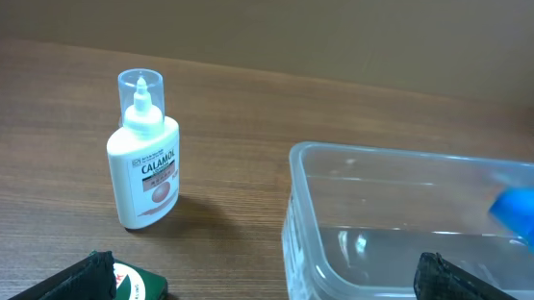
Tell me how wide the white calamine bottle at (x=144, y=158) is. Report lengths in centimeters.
approximately 5.6 cm

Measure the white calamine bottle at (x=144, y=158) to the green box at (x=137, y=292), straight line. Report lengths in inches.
approximately 3.7 in

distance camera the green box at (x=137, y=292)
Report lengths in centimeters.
approximately 21.1 cm

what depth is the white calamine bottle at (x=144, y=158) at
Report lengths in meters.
approximately 0.233 m

